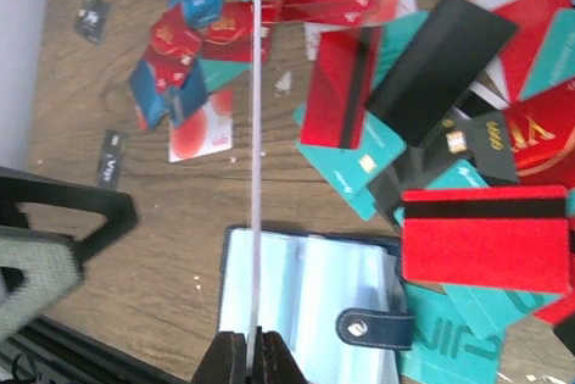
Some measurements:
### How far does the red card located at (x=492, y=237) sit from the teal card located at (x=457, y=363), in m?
approx 0.074 m

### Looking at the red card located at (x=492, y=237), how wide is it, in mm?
That'd be about 52 mm.

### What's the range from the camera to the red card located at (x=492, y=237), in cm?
It's about 25.6 cm away.

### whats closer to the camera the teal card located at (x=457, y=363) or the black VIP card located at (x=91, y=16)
The teal card is in front.

